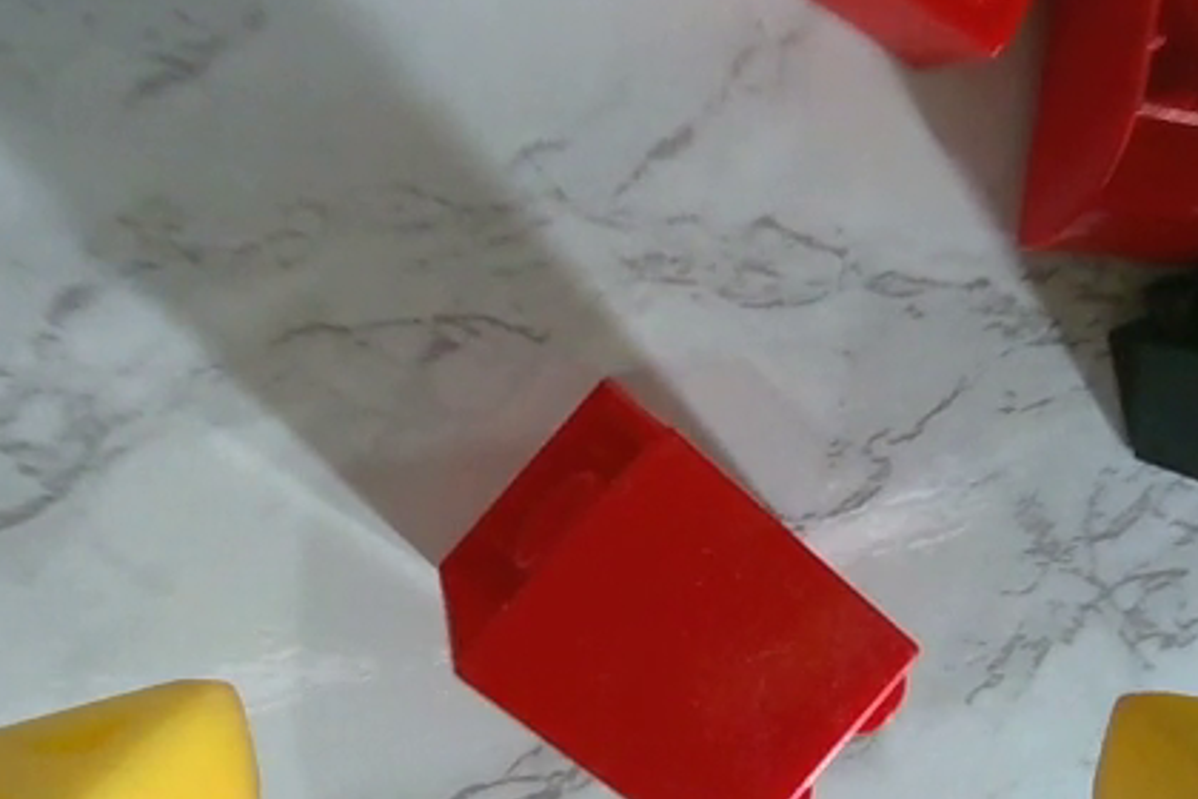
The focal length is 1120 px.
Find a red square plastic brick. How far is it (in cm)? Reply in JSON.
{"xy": [640, 612], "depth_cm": 10.9}
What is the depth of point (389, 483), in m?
0.13
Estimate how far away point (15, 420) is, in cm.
12.1
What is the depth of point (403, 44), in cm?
12.4
